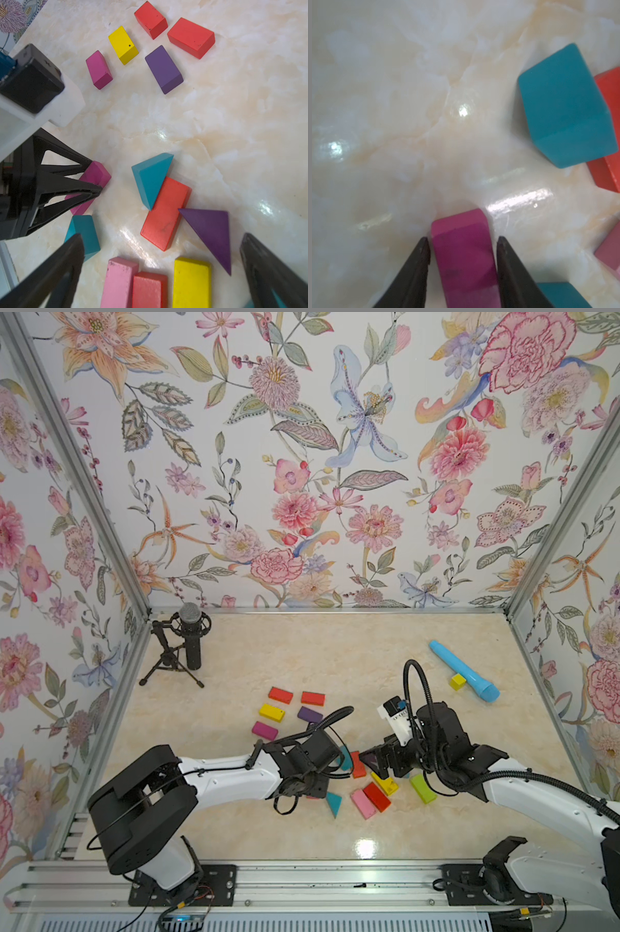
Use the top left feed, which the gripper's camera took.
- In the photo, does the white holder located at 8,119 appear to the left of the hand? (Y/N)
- Y
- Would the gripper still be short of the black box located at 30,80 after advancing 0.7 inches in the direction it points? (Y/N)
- Y
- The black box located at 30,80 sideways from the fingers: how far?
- 3.0 inches to the left
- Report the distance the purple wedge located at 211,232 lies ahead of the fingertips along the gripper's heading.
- about 1.2 inches
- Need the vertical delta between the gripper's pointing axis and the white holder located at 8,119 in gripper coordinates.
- 2.0 inches up
